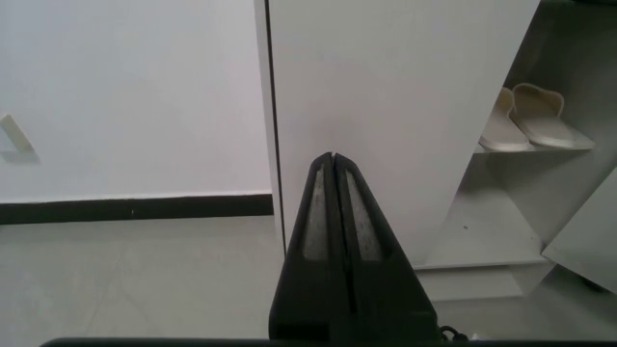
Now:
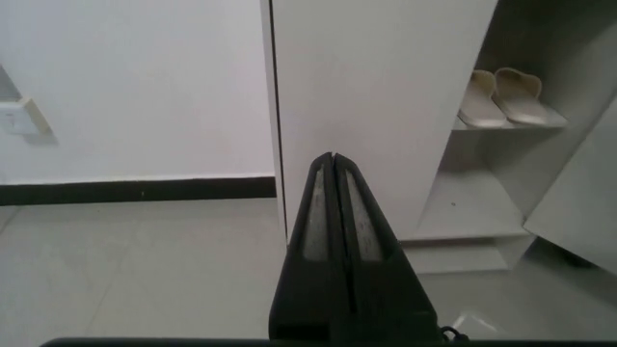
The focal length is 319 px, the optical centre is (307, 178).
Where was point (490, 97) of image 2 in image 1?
[507, 116]
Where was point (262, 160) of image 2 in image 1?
[259, 177]
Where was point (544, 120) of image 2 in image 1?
[569, 144]
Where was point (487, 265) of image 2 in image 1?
[501, 292]
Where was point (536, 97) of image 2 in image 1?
[558, 116]
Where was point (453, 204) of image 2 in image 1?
[465, 228]
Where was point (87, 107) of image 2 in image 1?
[70, 123]
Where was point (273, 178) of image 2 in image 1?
[270, 195]
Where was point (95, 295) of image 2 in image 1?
[78, 327]
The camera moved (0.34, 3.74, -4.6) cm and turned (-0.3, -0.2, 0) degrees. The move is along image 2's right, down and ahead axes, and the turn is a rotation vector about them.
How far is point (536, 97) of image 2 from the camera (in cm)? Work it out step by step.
Same point in image 1: (558, 116)
Lens distortion: small
With the camera's turn undone = (558, 116) rotated by (0.3, 0.2, 0) degrees = (560, 114)
Parallax in x = 560 - 536 = 24 px
Pixels from centre = 560 - 307 = 253 px
Depth = (focal length · move right - pixels from centre · move ahead) / parallax = (319 · 0.34 - 253 · (-4.6)) / 24 = (108.46 - (-1163.8)) / 24 = 1272.26 / 24 = 53.0 cm
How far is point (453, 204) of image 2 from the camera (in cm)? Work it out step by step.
Same point in image 1: (465, 228)
Lens distortion: small
With the camera's turn undone = (465, 228) rotated by (0.3, 0.2, 0) degrees = (466, 226)
Parallax in y = 226 - 204 = 22 px
Pixels from centre = 226 - 178 = 48 px
Depth = (focal length · move down - pixels from centre · move ahead) / parallax = (319 · 3.74 - 48 · (-4.6)) / 22 = (1193.06 - (-220.8)) / 22 = 1413.86 / 22 = 64.3 cm
